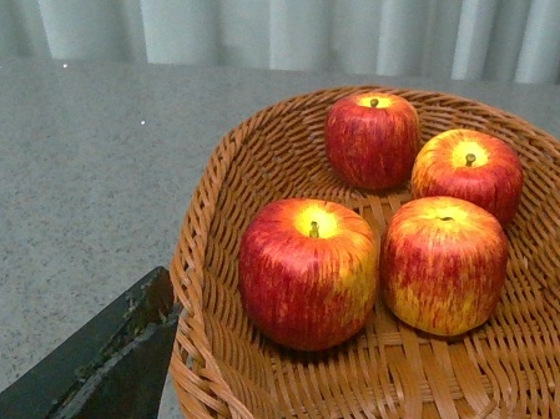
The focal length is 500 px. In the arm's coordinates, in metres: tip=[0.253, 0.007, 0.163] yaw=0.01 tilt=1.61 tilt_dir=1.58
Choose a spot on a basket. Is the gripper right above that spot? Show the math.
Basket: at (518, 388)
Spot straight below the gripper: below the image
Gap right in the image ~ 0.087 m
Gap up in the image ~ 0.080 m
Image right, in the arm's axes = (cos(yaw), sin(yaw)) = (cos(0.01), sin(0.01)) = (1.000, 0.010)
Image up, in the arm's axes = (-sin(yaw), cos(yaw)) = (-0.010, 1.000)
Move = gap right * image right + gap up * image up = 0.087 * (1.000, 0.010) + 0.080 * (-0.010, 1.000) = (0.086, 0.081) m
Goal = tip + move = (0.253, 0.007) + (0.086, 0.081) = (0.339, 0.088) m
Length of the move = sqrt(0.086**2 + 0.081**2) = 0.118 m
Lined up (within 0.02 m)? 0.118 >= 0.02, so no
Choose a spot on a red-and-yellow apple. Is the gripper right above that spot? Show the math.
Red-and-yellow apple: at (371, 126)
Spot straight below the gripper: below the image
Gap right in the image ~ 0.023 m
Gap up in the image ~ 0.234 m
Image right, in the arm's axes = (cos(yaw), sin(yaw)) = (cos(0.01), sin(0.01)) = (1.000, 0.010)
Image up, in the arm's axes = (-sin(yaw), cos(yaw)) = (-0.010, 1.000)
Move = gap right * image right + gap up * image up = 0.023 * (1.000, 0.010) + 0.234 * (-0.010, 1.000) = (0.021, 0.234) m
Goal = tip + move = (0.253, 0.007) + (0.021, 0.234) = (0.274, 0.241) m
Length of the move = sqrt(0.021**2 + 0.234**2) = 0.235 m
Lined up (within 0.02 m)? 0.235 >= 0.02, so no
